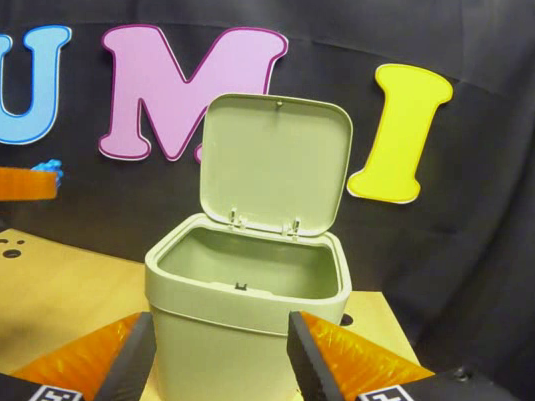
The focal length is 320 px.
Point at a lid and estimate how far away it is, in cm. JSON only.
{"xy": [277, 138], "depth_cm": 40.3}
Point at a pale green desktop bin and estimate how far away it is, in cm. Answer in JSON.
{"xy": [246, 265], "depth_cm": 47.7}
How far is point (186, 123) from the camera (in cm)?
59.2
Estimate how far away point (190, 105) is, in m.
0.577
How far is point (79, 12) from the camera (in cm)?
53.7
